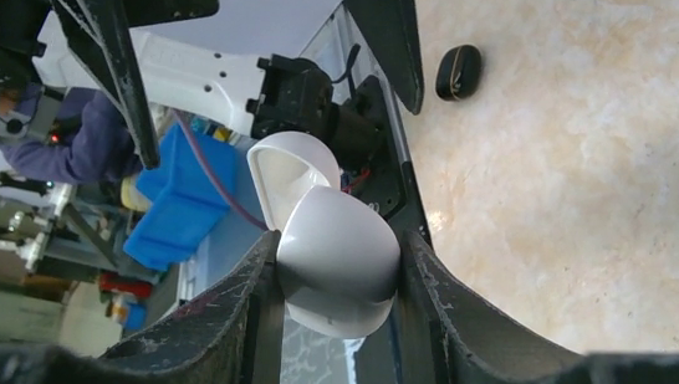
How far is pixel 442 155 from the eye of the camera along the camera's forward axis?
50.2 centimetres

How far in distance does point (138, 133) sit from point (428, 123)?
404 millimetres

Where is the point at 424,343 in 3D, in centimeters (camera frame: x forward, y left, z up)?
(10.0, -1.6, -2.8)

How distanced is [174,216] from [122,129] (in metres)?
0.683

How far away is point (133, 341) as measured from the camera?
80mm

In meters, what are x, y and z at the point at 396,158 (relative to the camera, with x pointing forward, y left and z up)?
(0.554, -0.059, 0.035)

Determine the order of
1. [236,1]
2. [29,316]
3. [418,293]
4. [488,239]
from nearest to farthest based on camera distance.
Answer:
[418,293] → [488,239] → [236,1] → [29,316]

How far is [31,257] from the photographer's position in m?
3.165

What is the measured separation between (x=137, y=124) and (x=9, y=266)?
203.53 inches

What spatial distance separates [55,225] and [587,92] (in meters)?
3.278

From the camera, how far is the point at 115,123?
55.87 inches

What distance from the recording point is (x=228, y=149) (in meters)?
0.955

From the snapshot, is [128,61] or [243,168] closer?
[128,61]

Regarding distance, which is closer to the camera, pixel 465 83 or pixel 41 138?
pixel 465 83

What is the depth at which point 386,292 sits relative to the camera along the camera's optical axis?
122 millimetres

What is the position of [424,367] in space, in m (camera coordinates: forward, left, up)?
(0.101, -0.016, -0.033)

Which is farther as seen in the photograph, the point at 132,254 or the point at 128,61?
the point at 132,254

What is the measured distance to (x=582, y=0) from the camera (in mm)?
414

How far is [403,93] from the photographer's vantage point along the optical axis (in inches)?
7.71

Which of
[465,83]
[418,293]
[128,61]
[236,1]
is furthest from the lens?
[236,1]

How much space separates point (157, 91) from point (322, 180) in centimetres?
40.6

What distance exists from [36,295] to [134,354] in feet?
17.630

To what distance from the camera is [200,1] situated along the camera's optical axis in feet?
0.711
